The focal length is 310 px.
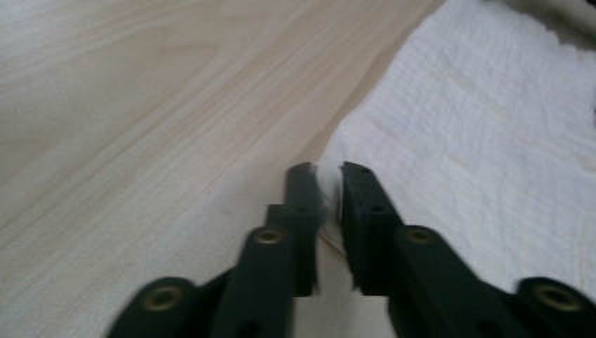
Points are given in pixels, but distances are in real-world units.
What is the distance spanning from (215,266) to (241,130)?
0.057 m

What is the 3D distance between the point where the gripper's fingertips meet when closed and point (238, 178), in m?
0.034

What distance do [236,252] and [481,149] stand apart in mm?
143

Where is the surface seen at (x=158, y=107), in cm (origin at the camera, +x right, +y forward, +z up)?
(-5.6, 12.2, 2.5)

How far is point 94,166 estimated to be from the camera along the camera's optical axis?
10.4 cm

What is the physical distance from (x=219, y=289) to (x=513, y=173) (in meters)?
0.173

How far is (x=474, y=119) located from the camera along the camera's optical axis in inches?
7.06

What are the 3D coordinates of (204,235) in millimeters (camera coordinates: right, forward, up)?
(-32, 105, -23)

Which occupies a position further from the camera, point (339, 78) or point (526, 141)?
point (526, 141)

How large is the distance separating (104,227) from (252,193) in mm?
50

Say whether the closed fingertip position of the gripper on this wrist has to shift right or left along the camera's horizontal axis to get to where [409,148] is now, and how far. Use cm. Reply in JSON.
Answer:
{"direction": "right", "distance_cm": 4.7}

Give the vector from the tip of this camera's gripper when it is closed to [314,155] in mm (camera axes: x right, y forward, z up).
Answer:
(-3, 22, 13)

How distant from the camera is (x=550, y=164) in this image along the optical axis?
0.605ft

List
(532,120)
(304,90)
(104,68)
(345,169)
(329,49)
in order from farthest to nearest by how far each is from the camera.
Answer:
(532,120), (329,49), (304,90), (104,68), (345,169)

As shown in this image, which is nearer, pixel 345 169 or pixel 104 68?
pixel 345 169

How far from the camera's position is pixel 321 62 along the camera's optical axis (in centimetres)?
16.6

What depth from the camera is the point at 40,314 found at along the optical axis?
3.23 inches

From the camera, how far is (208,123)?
4.98 inches

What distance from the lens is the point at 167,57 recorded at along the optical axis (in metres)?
0.136

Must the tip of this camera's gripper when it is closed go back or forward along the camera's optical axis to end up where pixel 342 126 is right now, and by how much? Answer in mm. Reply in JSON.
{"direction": "forward", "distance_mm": 35}

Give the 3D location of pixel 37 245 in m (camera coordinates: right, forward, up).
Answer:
(-0.077, 0.089, -0.022)

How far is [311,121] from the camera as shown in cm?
14.4

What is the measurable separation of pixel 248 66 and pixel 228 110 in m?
0.029

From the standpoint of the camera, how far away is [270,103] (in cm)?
14.2

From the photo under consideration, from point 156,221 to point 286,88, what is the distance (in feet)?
0.279

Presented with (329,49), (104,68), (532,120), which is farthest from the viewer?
(532,120)

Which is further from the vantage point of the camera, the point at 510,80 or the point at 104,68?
the point at 510,80
